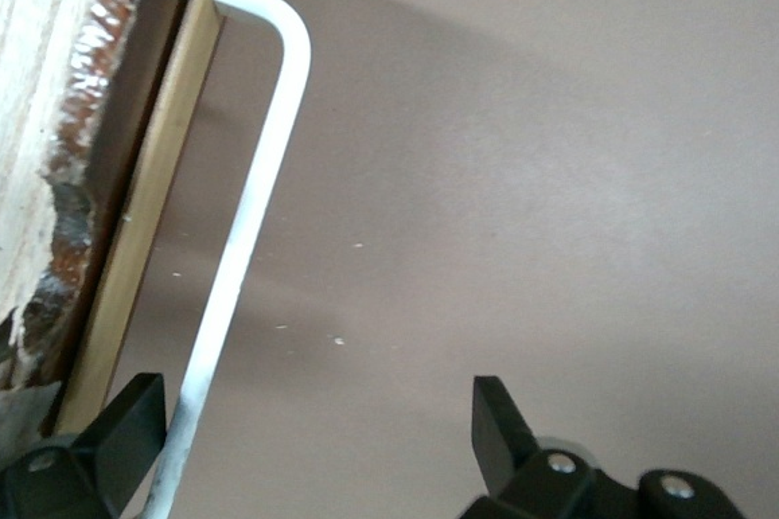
Query: Please report the distance between the fingertips and the bar seen at <249, 213>.
1) 7.1 centimeters 2) 12.1 centimeters 3) 4.2 centimeters 4) 2.5 centimeters
Result: 1) 7.1 centimeters
